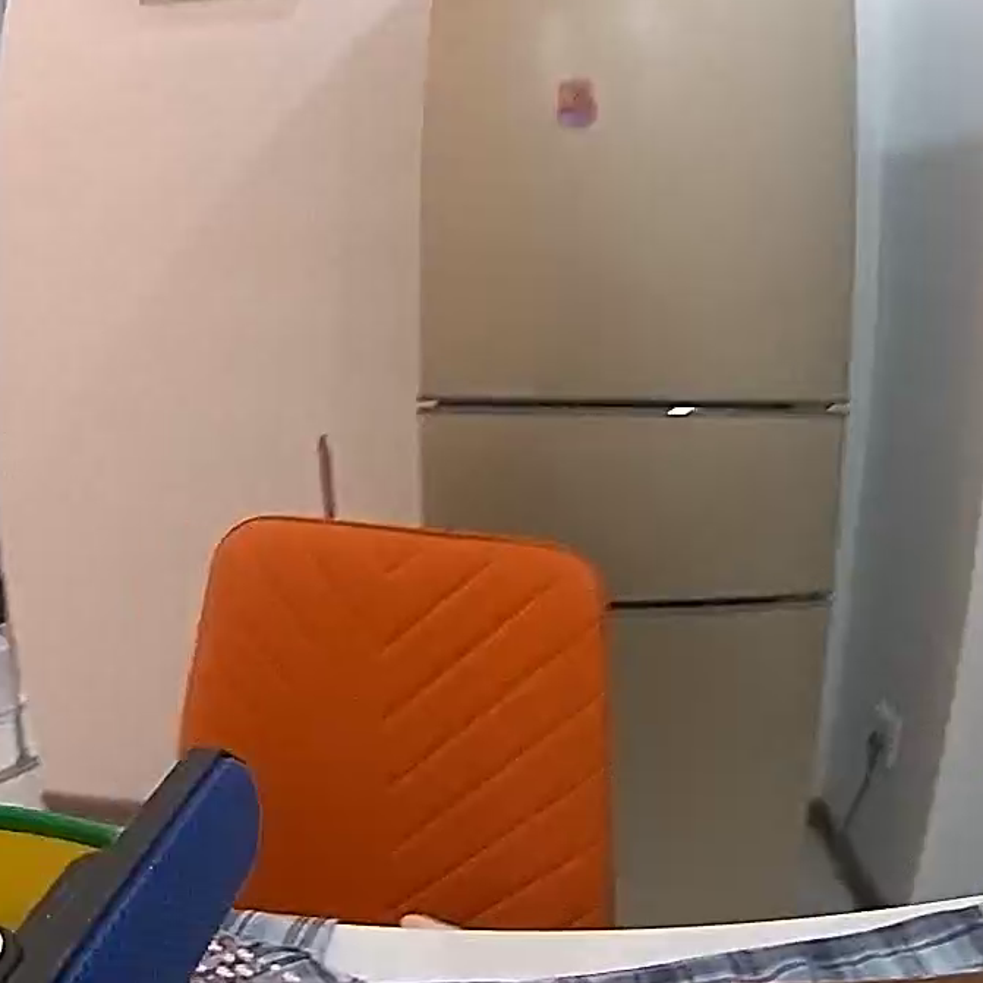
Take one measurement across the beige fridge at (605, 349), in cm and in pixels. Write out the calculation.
Physical size ~ 50.0 cm
Edges: (424, 347), (849, 354)
Apparent size = sqrt((849 - 424)**2 + (354 - 347)**2) = 425 px
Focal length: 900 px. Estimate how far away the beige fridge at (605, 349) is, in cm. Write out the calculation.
Depth = focal length * physical size / apparent size = 900 * 50.0 / 425 = 105.9 cm
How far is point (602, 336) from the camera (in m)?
1.013
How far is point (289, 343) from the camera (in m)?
1.446
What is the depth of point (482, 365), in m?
1.004
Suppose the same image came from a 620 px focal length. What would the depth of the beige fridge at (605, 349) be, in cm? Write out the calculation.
Depth = focal length * physical size / apparent size = 620 * 50.0 / 425 = 72.9 cm
